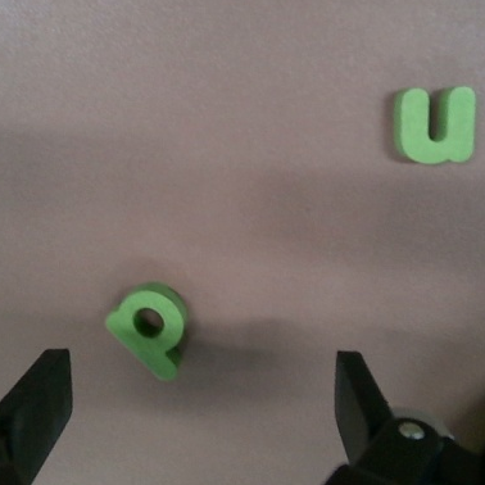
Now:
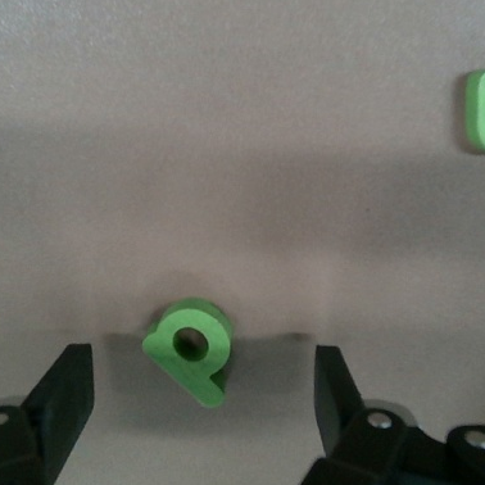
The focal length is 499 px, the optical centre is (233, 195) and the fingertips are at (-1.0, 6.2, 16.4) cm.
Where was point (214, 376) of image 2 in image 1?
[169, 352]
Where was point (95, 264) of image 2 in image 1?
[67, 250]
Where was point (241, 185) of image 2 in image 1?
[197, 183]
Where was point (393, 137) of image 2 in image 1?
[330, 145]
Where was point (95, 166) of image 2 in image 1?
[69, 162]
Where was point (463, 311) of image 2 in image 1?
[393, 302]
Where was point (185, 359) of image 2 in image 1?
[143, 336]
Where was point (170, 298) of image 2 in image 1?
[132, 281]
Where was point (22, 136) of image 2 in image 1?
[6, 134]
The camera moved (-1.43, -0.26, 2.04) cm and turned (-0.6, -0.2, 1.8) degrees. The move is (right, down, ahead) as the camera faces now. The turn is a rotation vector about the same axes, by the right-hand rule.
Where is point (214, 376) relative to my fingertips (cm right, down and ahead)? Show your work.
In image 1: (169, 352)
Lens distortion: small
With the camera's turn undone = (169, 352) rotated by (0.6, 0.2, -1.8) degrees = (176, 348)
Disparity in x = 176 - 214 = -38 px
Pixels from centre = 176 - 233 = -57 px
Depth = (focal length * move right - pixels from centre * move ahead) / disparity = (499 * (-1.43) - (-57) * 2.04) / (-38) = (-713.57 - (-116.28)) / (-38) = -597.29 / (-38) = 15.7 cm
Right of the camera = (x - centre x) * depth / focal length = (214 - 233) * 15.7 / 499 = -0.6 cm
Down from the camera = (y - centre y) * depth / focal length = (376 - 195) * 15.7 / 499 = 5.7 cm
Offset = (right, down, depth) - fingertips = (-0.6, 5.7, 15.7) - (-1.0, 6.2, 16.4) = (0.4, -0.5, -0.7) cm
Would closing now pinch that exact spot? yes
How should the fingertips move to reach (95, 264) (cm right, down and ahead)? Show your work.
In image 1: (67, 250)
Lens distortion: small
With the camera's turn undone = (67, 250) rotated by (0.6, 0.2, -1.8) degrees = (71, 250)
Disparity in x = 71 - 95 = -24 px
Pixels from centre = 71 - 233 = -162 px
Depth = (focal length * move right - pixels from centre * move ahead) / disparity = (499 * (-1.43) - (-162) * 2.04) / (-24) = (-713.57 - (-330.48)) / (-24) = -383.09 / (-24) = 16.0 cm
Right of the camera = (x - centre x) * depth / focal length = (95 - 233) * 16.0 / 499 = -4.4 cm
Down from the camera = (y - centre y) * depth / focal length = (264 - 195) * 16.0 / 499 = 2.2 cm
Offset = (right, down, depth) - fingertips = (-4.4, 2.2, 16.0) - (-1.0, 6.2, 16.4) = (-3.4, -4.0, -0.4) cm
Would closing now pinch that exact spot? no
